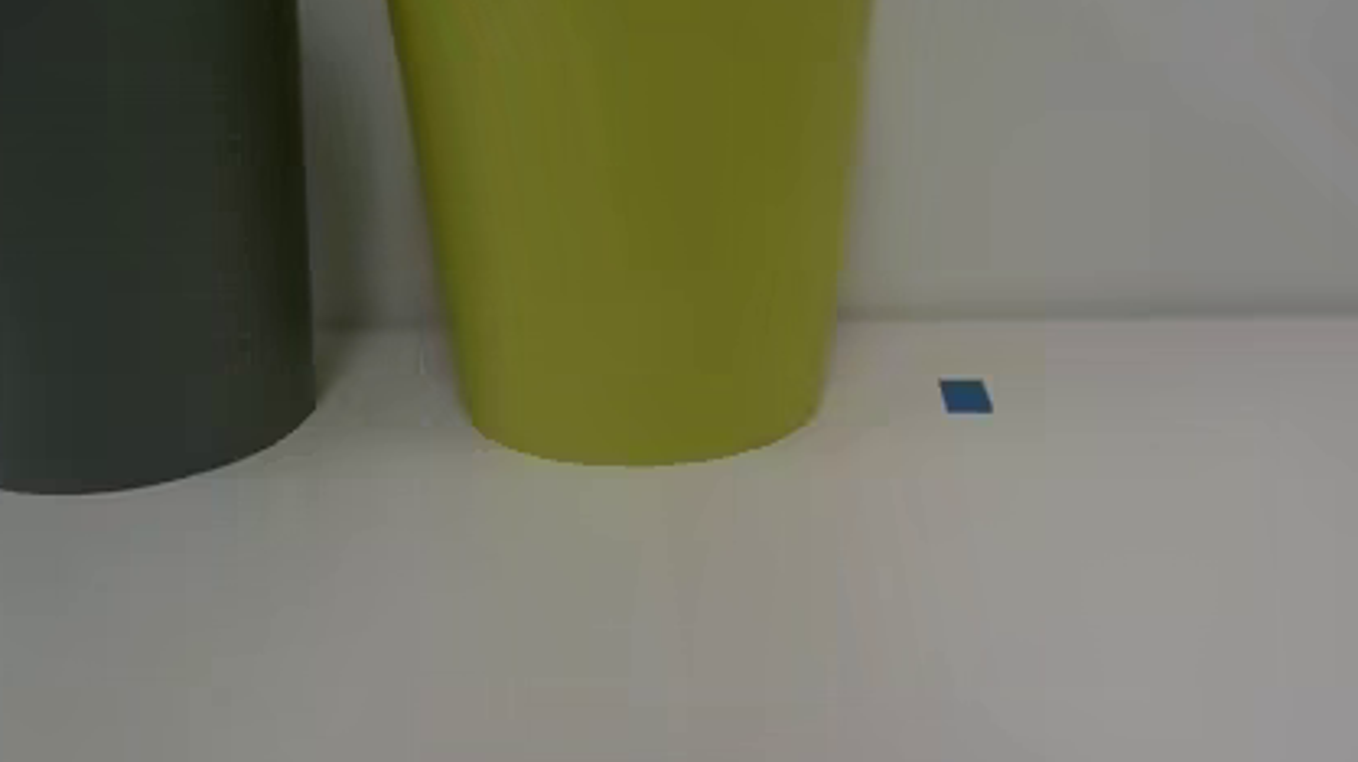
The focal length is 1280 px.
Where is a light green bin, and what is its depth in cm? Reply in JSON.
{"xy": [633, 105], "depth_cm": 43.2}
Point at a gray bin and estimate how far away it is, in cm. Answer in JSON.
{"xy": [73, 157], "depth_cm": 43.6}
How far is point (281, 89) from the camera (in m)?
0.49
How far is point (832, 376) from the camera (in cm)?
57.6
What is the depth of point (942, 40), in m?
0.58
